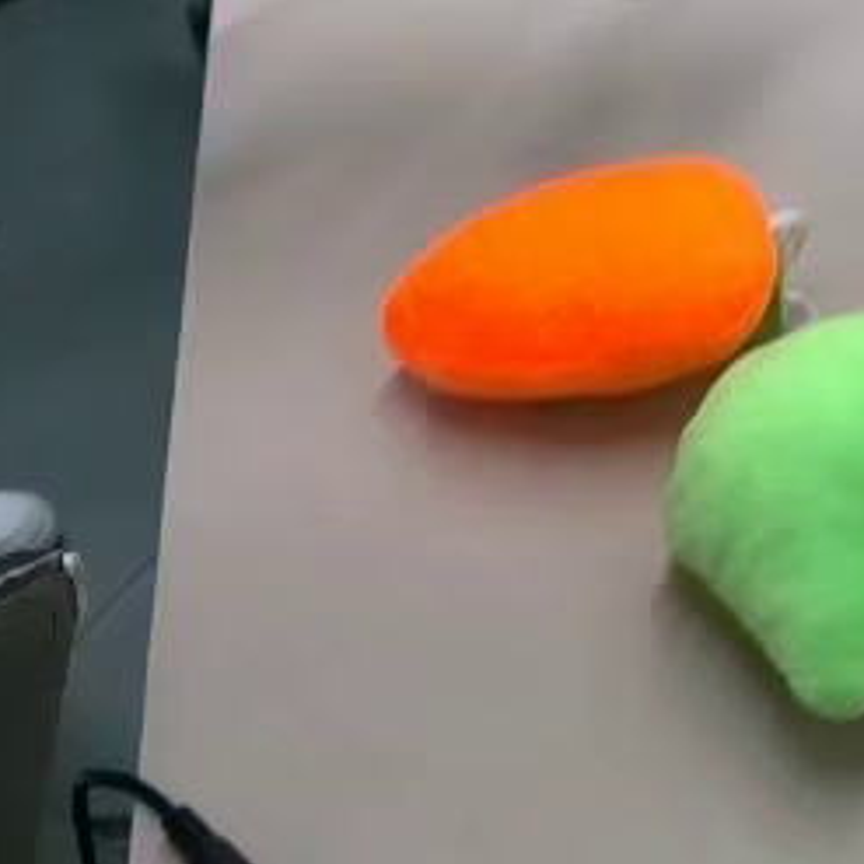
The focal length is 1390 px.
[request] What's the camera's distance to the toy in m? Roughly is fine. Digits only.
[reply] 0.31
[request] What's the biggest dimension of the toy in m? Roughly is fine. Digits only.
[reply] 0.09
